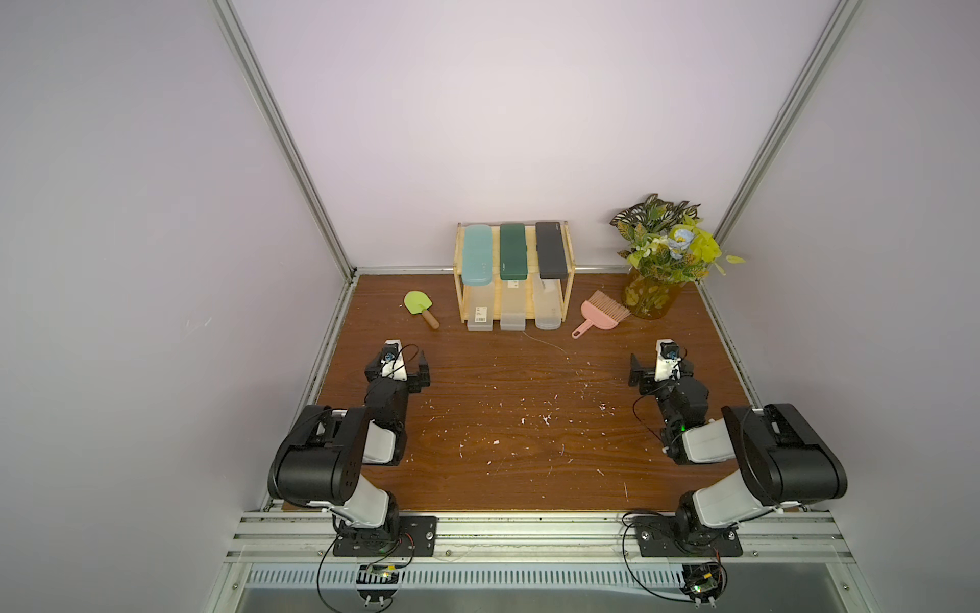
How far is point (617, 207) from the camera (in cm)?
108.0
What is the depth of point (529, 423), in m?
0.90
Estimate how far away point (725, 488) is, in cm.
58.0
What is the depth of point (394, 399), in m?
0.72
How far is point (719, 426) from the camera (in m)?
0.59
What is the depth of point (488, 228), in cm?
102.3
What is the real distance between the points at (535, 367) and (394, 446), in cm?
43.8
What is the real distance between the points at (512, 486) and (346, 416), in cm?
45.7
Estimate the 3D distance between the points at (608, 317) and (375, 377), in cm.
67.0
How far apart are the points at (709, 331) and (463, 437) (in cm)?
76.8
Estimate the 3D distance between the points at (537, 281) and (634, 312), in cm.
30.6
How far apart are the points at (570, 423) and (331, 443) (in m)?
0.56
